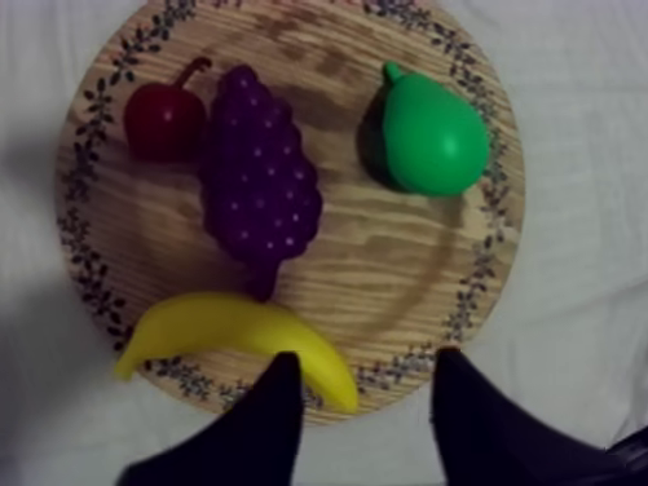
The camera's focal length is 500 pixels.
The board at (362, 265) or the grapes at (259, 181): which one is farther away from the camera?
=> board
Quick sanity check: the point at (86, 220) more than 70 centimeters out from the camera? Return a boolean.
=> False
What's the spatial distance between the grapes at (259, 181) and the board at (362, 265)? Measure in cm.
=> 10.4
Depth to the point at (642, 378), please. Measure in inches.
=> 15.8
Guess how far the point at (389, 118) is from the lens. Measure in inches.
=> 11.8
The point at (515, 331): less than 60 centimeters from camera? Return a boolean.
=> True
